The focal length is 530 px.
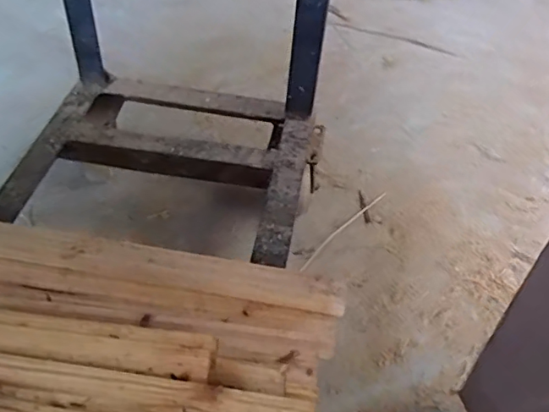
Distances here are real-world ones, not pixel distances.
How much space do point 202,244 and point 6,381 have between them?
1.706 ft

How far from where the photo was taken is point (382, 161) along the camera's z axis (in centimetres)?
117.2

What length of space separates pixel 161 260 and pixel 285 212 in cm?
21.6

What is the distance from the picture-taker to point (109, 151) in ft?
2.908

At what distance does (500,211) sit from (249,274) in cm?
63.9

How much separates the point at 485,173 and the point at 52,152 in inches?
34.42

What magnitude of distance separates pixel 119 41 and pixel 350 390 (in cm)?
106.0

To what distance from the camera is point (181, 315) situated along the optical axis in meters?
0.619

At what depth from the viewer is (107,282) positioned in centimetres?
63.8

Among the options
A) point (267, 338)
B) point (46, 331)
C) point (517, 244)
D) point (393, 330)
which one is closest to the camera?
point (46, 331)

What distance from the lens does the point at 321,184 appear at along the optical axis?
3.554 feet

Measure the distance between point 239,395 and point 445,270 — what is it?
1.942 ft

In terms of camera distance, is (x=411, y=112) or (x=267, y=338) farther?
(x=411, y=112)

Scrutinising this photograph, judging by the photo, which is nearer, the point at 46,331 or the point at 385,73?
the point at 46,331

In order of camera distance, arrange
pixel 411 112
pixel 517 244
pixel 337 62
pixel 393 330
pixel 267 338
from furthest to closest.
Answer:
pixel 337 62
pixel 411 112
pixel 517 244
pixel 393 330
pixel 267 338

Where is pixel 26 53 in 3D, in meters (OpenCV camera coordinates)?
(-0.688, -0.422, 1.463)

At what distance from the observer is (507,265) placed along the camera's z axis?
968 millimetres

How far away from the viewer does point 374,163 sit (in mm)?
1160

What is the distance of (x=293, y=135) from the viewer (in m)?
0.916

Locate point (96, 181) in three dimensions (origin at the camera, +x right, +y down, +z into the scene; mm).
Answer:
(-356, -49, 1058)

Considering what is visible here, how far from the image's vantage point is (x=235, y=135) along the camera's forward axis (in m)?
1.157

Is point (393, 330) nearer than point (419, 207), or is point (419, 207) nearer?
point (393, 330)

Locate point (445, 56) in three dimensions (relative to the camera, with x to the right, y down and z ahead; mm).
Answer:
(495, -434, 1532)
